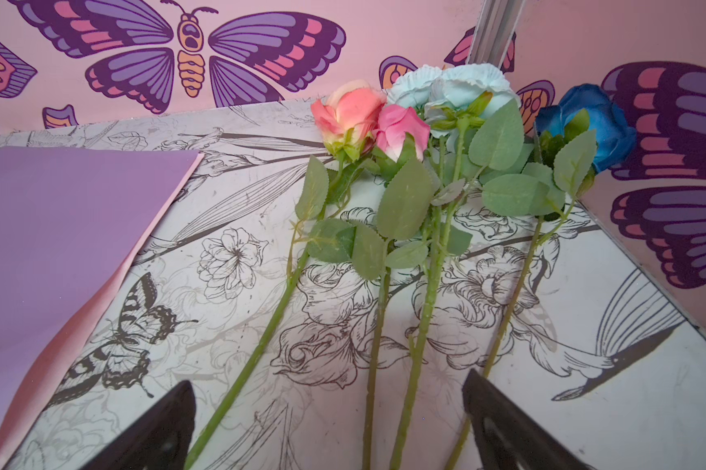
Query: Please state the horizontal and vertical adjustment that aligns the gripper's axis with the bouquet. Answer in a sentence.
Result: Slide 10.9 centimetres to the right and 4.8 centimetres up.
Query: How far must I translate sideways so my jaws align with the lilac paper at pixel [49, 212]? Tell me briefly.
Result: Just about 26.3 centimetres to the left.
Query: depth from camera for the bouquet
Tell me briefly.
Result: 26.7 centimetres from the camera.
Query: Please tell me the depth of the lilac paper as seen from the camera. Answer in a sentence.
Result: The camera is 26.2 centimetres from the lilac paper.
